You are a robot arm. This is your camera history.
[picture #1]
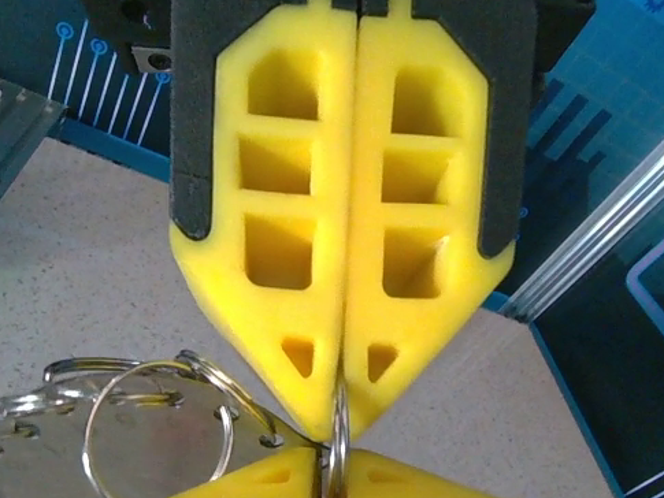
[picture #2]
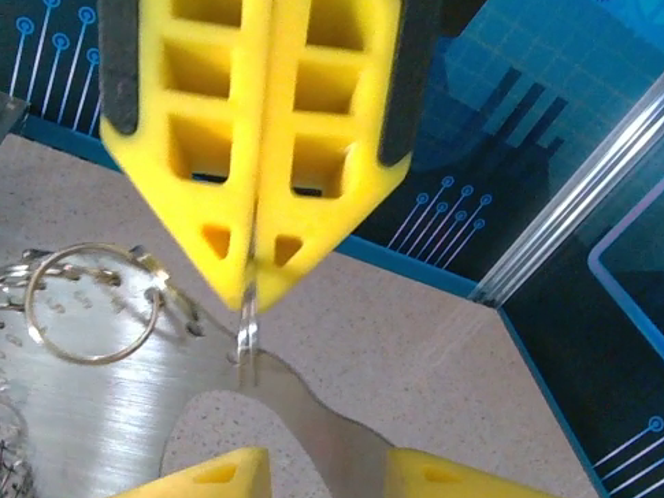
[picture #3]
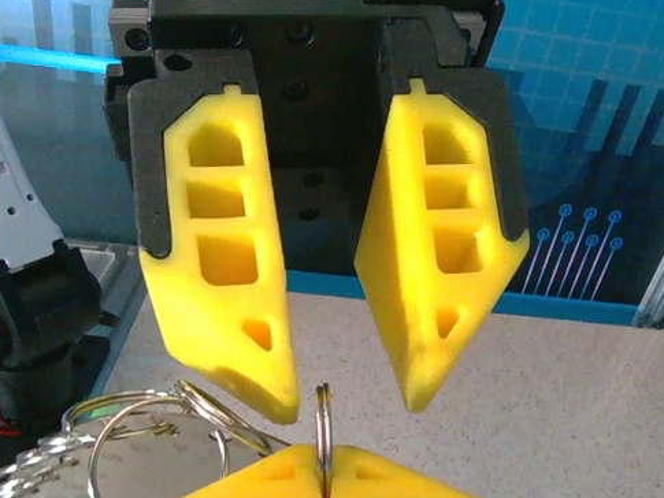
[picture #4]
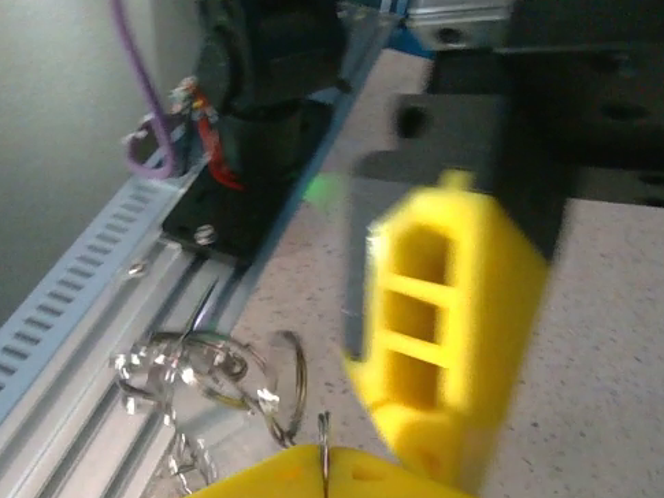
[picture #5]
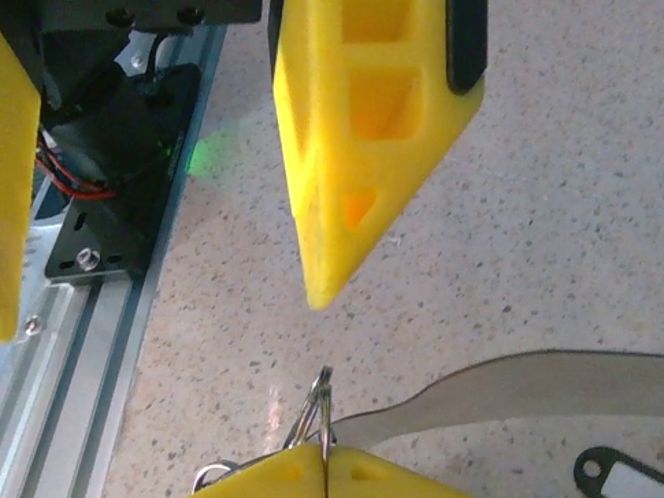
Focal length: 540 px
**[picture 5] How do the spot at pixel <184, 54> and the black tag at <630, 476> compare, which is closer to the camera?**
The black tag at <630, 476>

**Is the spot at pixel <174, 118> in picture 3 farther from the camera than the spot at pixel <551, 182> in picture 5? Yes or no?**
No

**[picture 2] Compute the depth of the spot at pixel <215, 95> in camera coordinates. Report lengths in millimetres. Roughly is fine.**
92 millimetres

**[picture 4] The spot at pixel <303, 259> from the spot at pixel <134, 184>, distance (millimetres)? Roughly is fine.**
146 millimetres

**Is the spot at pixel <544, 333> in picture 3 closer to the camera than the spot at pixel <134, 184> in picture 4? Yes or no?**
No

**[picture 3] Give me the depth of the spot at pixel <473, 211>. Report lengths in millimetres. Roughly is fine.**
111 millimetres

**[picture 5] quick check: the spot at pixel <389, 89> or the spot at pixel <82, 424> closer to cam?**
The spot at pixel <389, 89>

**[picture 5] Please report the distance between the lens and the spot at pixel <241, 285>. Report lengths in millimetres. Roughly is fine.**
298 millimetres

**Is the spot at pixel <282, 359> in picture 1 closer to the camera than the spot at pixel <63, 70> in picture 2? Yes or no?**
Yes

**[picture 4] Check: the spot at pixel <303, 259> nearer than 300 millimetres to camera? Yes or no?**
No

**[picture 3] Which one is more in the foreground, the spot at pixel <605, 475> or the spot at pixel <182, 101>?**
The spot at pixel <182, 101>

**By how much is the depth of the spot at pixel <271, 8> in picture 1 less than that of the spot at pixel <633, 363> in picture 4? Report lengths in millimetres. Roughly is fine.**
278 millimetres

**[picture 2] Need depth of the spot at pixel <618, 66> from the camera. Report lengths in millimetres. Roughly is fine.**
721 millimetres

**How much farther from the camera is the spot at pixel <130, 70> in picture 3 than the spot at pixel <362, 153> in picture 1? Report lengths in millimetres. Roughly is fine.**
57 millimetres

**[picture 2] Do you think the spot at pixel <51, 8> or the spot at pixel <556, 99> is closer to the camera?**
The spot at pixel <51, 8>

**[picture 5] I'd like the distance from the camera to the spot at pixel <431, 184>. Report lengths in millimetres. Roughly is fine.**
307 millimetres

